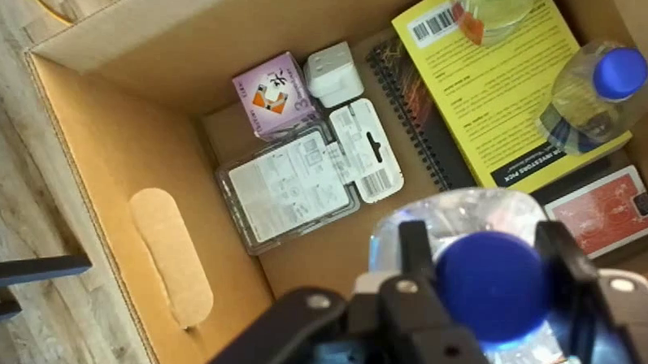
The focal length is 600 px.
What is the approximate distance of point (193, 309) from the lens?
1.405 feet

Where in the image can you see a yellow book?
[480,97]

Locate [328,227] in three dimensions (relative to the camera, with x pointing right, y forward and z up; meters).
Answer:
(0.005, 0.611, -0.046)

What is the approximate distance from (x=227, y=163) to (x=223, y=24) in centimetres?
17.9

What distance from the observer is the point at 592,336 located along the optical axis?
0.417 feet

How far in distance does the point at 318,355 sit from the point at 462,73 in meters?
0.483

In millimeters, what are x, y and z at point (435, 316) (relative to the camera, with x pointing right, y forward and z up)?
(22, 115, -27)

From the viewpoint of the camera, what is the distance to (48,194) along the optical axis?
161.8cm

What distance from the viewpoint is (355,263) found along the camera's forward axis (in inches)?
23.83

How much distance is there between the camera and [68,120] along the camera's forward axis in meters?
0.410

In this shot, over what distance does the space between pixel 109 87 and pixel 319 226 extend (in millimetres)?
230

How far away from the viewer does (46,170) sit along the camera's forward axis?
1.620 metres

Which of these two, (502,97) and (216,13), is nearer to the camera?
(216,13)

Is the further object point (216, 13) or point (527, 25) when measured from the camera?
point (527, 25)

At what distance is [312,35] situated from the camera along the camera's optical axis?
564 millimetres

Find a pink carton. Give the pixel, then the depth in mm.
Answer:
(272, 97), 568 mm

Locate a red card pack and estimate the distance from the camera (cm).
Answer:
(610, 210), 54.3 cm

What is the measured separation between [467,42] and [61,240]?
1.364 m

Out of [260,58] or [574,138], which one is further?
[260,58]

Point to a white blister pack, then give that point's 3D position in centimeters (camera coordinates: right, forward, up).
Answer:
[293,184], at (-2.9, 60.2, -0.3)

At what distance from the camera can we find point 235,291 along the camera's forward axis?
539 millimetres
